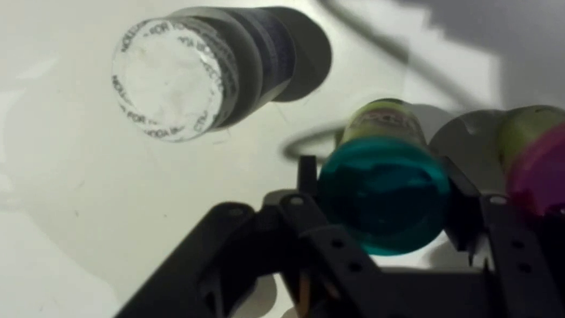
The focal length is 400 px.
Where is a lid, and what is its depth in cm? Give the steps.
Location: (174, 63)
Opposite edges: (171, 17), (179, 141)
Span in the image = √((179 - 171)² + (141 - 17)²) = 124 px
Physical span ≈ 3.9 cm
Depth = focal length × physical span / span in the image = 400 × 3.9 / 124 = 12.6 cm
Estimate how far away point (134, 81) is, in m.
0.13
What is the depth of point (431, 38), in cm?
18.2
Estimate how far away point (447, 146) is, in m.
0.19
